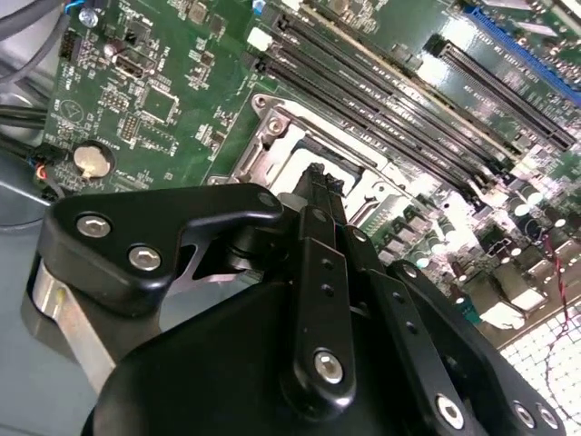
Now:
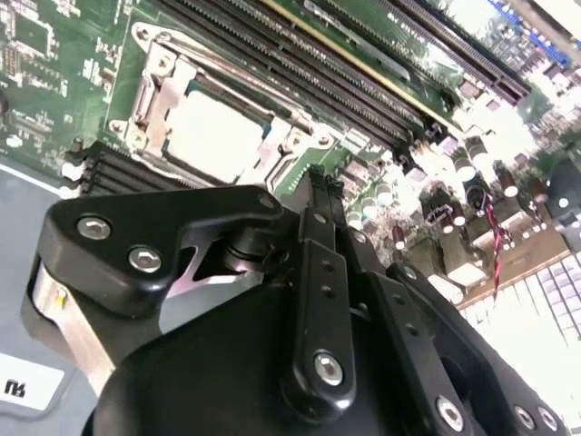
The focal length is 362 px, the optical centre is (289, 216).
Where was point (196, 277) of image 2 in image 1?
on the gripper
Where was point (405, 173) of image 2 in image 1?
[476, 211]
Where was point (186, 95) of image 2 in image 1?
[292, 153]
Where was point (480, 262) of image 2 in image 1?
[535, 288]
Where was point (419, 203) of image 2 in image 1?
[476, 239]
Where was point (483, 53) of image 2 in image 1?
[539, 112]
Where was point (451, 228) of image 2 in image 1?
[508, 259]
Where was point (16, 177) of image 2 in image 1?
hidden
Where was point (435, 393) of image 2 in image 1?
on the gripper
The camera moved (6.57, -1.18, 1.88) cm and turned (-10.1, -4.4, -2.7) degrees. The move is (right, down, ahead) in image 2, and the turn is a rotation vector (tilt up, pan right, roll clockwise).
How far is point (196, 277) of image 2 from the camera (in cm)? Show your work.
In image 1: it moves with the camera, so can't triangulate
Depth by eye ≈ 10.1 cm
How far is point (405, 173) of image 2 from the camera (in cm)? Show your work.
In image 1: (476, 211)
Lens distortion: small
With the camera's turn undone = (476, 211) rotated by (10.1, 4.4, 2.7) degrees = (518, 155)
Parallax in x = 518 − 405 = 113 px
Pixels from centre = 518 − 289 = 229 px
Depth = (focal length × move right − pixels from centre × move ahead) / parallax = (362 × 6.57 − 229 × 1.88) / 113 = (2378.34 − 430.52) / 113 = 1947.82 / 113 = 17.2 cm
